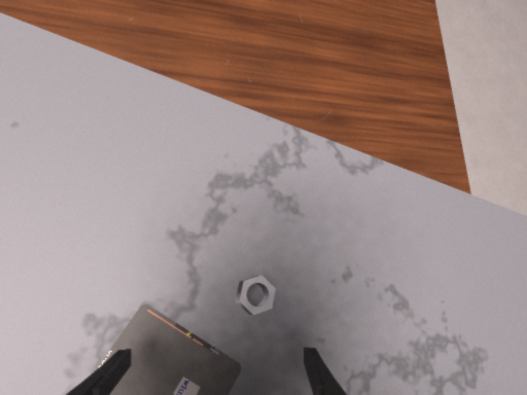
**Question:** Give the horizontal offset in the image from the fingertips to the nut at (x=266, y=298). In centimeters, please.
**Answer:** right: 1.9

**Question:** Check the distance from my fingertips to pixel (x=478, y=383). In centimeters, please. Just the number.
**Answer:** 15.6

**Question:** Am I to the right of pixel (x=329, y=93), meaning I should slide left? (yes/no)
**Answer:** no

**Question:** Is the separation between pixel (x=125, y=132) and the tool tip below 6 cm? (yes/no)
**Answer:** no

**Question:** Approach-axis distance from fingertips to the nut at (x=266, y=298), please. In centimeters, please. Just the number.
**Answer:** 3.6

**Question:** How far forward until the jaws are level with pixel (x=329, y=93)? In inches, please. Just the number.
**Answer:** 3.3

